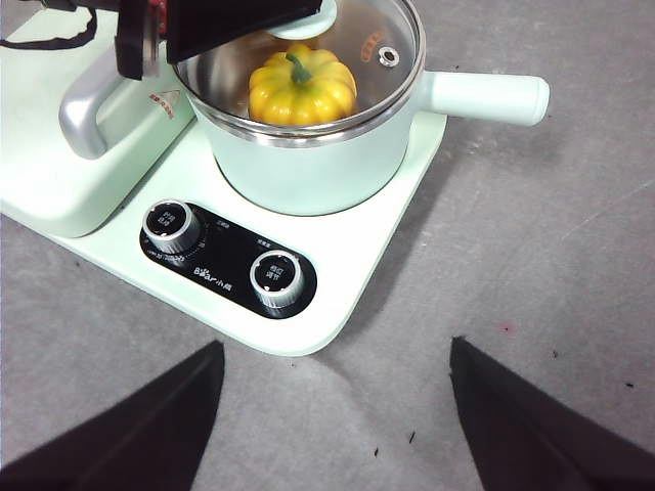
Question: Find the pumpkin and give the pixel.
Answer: (302, 86)

